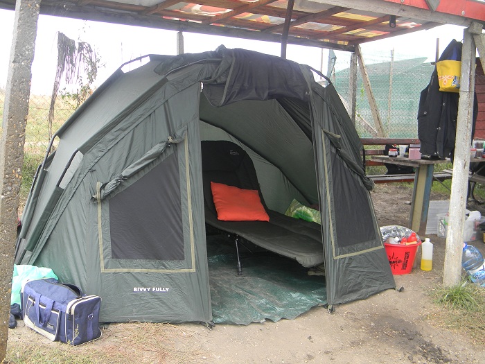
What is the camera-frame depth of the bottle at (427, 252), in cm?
488.8
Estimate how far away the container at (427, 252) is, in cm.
488.8
